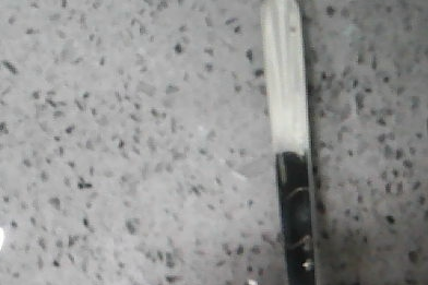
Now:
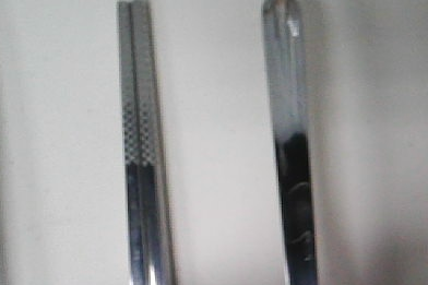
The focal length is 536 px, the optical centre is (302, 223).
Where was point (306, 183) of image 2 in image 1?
moved
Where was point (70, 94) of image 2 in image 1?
out of view
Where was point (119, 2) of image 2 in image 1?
out of view
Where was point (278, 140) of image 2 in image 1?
moved
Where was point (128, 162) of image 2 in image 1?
out of view
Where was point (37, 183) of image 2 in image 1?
out of view
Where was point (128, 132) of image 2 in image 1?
out of view
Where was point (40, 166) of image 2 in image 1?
out of view
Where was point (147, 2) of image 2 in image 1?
out of view
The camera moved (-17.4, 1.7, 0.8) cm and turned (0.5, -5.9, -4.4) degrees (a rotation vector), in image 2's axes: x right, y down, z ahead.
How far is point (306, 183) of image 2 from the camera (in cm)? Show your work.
Same point in image 1: it moved, so can't triangulate
Estimated depth ≈ 11.3 cm
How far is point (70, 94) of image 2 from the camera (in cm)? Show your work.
Same point in image 1: out of view, so can't triangulate
Estimated depth ≈ 13.9 cm
